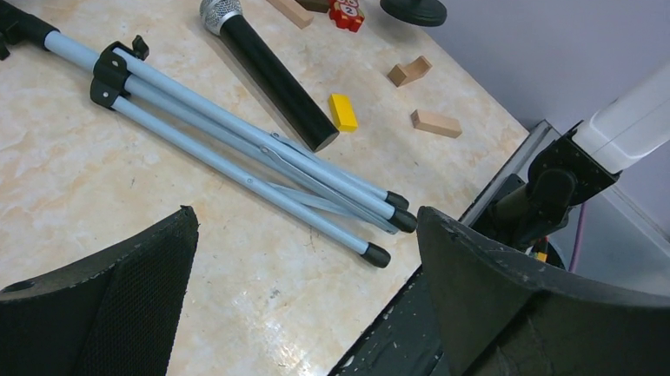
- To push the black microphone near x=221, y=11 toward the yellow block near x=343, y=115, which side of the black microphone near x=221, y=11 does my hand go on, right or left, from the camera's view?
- Left.
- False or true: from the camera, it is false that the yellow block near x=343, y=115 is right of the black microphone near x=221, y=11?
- False.
